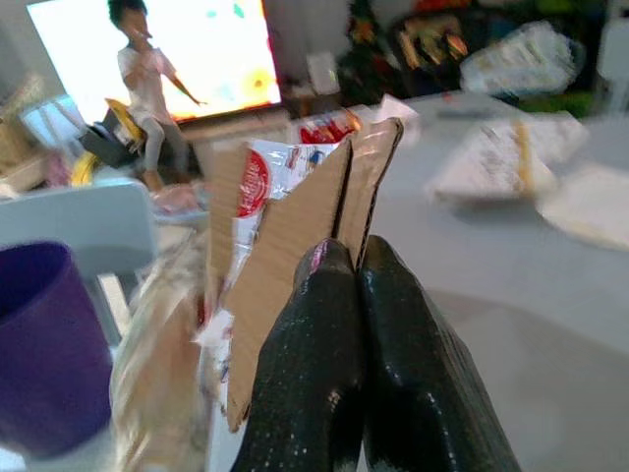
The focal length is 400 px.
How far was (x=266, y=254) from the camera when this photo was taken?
0.505ft

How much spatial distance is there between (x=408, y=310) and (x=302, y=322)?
0.018 meters

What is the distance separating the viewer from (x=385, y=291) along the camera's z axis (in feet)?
0.228

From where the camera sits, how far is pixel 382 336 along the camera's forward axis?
0.062 m

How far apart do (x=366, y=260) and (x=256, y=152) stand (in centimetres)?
12.3

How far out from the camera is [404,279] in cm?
7.3

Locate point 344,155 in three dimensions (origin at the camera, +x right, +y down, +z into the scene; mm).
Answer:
(8, -22, 114)

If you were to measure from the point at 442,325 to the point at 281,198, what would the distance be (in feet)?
0.328

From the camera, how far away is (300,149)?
16.6 cm

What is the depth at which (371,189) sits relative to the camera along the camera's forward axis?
0.097m

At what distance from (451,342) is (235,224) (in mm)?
151

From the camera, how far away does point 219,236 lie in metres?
0.212

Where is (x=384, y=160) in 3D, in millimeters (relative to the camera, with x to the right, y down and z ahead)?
(17, -17, 96)

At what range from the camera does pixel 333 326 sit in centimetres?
6.2

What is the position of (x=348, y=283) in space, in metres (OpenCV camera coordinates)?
(0.006, 0.009, 0.072)

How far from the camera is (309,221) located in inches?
5.07
